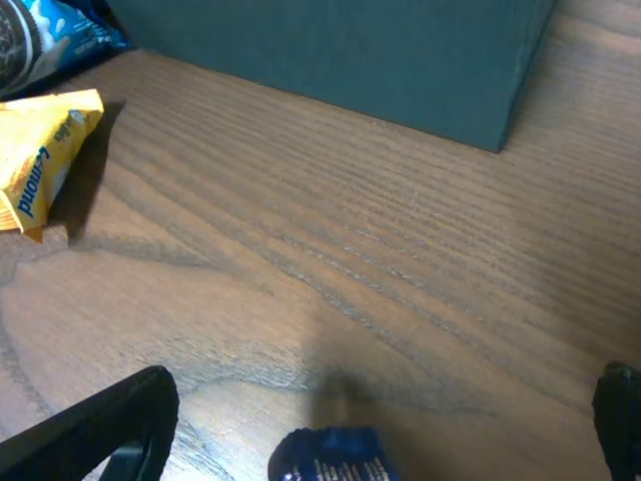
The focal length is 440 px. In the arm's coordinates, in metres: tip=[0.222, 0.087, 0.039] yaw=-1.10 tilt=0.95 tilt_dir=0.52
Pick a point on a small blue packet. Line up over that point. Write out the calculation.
Small blue packet: pixel (334, 453)
Spot straight below the gripper: (392, 425)
Offset right in the image ≈ -0.016 m
Offset up in the image ≈ -0.009 m
Image right, in the arm's axes = (cos(yaw), sin(yaw)) = (cos(-1.10), sin(-1.10)) = (0.454, -0.891)
Image up, in the arm's axes = (-sin(yaw), cos(yaw)) = (0.891, 0.454)
Move = offset right × image right + offset up × image up = -0.016 × (0.454, -0.891) + (-0.009) × (0.891, 0.454) = (-0.015, 0.010) m
New position = tip + move = (0.222, 0.087) + (-0.015, 0.010) = (0.207, 0.097) m
Length of the move = √((-0.015)² + 0.010²) = 0.018 m
Already lined up (within 0.02 m)? 0.018 < 0.02, so yes
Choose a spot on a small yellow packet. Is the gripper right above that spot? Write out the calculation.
Small yellow packet: pixel (22, 135)
Spot straight below the gripper: (392, 425)
Offset right in the image ≈ -0.150 m
Offset up in the image ≈ 0.106 m
Image right, in the arm's axes = (cos(yaw), sin(yaw)) = (cos(-1.10), sin(-1.10)) = (0.454, -0.891)
Image up, in the arm's axes = (-sin(yaw), cos(yaw)) = (0.891, 0.454)
Move = offset right × image right + offset up × image up = -0.150 × (0.454, -0.891) + 0.106 × (0.891, 0.454) = (0.026, 0.182) m
New position = tip + move = (0.222, 0.087) + (0.026, 0.182) = (0.248, 0.269) m
Length of the move = √(0.026² + 0.182²) = 0.184 m
Lined up (within 0.02 m)? 0.184 ≥ 0.02, so no
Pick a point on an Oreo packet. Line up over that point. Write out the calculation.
Oreo packet: pixel (28, 39)
Spot straight below the gripper: (392, 425)
Offset right in the image ≈ -0.168 m
Offset up in the image ≈ 0.163 m
Image right, in the arm's axes = (cos(yaw), sin(yaw)) = (cos(-1.10), sin(-1.10)) = (0.454, -0.891)
Image up, in the arm's axes = (-sin(yaw), cos(yaw)) = (0.891, 0.454)
Move = offset right × image right + offset up × image up = -0.168 × (0.454, -0.891) + 0.163 × (0.891, 0.454) = (0.069, 0.224) m
New position = tip + move = (0.222, 0.087) + (0.069, 0.224) = (0.291, 0.311) m
Length of the move = √(0.069² + 0.224²) = 0.234 m
Already lined up (within 0.02 m)? 0.234 ≥ 0.02, so no
